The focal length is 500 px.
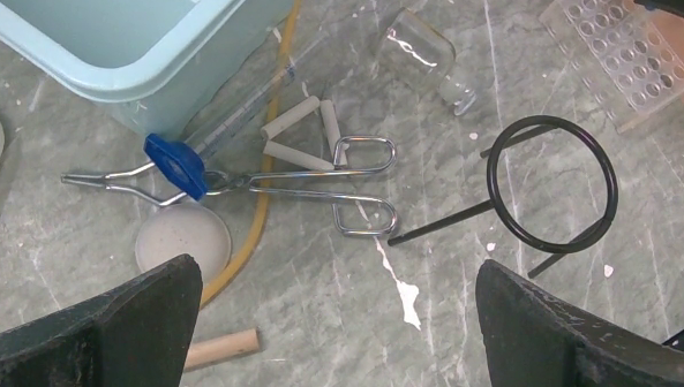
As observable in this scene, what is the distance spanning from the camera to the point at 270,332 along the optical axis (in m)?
0.35

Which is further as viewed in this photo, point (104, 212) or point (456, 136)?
point (456, 136)

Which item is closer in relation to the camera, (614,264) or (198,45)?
(198,45)

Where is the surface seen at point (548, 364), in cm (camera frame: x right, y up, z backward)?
(3.9, -3.2, -9.0)

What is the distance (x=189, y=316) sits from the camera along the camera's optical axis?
139 millimetres

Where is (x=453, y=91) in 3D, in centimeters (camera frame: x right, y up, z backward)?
(9.2, 8.3, -40.6)

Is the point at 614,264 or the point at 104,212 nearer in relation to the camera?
the point at 104,212

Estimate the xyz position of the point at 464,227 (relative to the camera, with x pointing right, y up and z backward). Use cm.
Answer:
(9.9, -2.7, -39.7)

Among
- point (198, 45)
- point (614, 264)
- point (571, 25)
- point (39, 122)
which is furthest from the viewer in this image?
point (571, 25)

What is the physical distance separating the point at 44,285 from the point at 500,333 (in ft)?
1.06

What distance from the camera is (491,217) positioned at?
40.3 cm

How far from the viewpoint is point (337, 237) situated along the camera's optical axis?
1.241 ft

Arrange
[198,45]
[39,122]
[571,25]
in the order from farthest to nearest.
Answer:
[571,25]
[39,122]
[198,45]

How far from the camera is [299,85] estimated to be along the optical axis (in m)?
0.41

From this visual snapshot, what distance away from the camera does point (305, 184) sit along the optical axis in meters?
0.39

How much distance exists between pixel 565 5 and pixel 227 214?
1.125ft

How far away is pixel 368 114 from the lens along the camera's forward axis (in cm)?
41.0

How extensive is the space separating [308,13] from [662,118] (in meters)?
0.34

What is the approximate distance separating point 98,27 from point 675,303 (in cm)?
52.1

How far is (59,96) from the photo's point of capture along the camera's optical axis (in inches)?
14.66

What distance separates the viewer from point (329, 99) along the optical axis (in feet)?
1.34

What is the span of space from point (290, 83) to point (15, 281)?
0.787 ft

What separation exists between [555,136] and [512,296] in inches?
14.24
